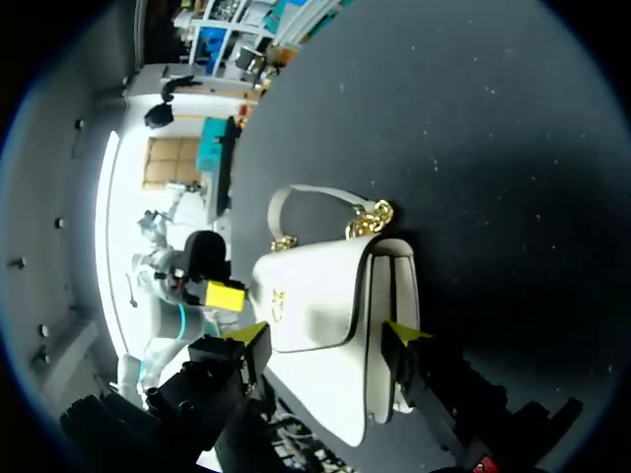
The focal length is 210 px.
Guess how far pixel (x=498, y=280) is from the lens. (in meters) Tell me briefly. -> The estimated depth of pixel (x=498, y=280) from the camera is 0.080 m.
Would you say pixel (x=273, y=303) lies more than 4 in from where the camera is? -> yes
